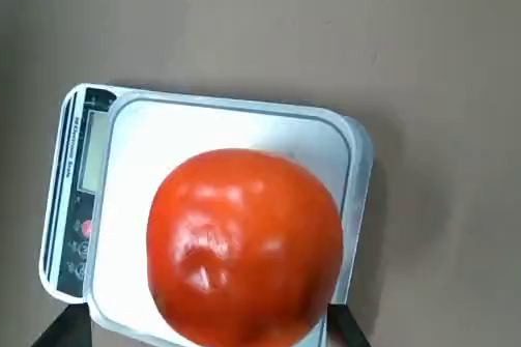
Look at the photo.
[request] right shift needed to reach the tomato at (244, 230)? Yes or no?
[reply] Yes.
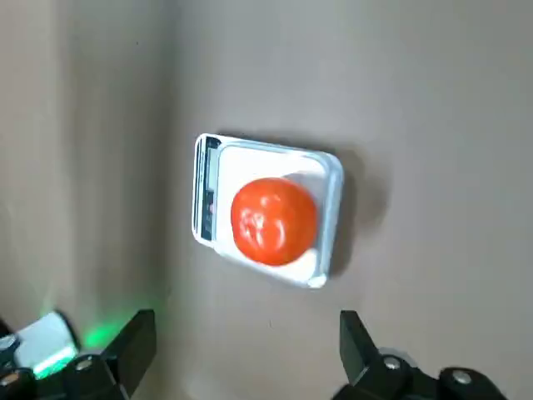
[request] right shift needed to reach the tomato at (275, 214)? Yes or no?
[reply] Yes.
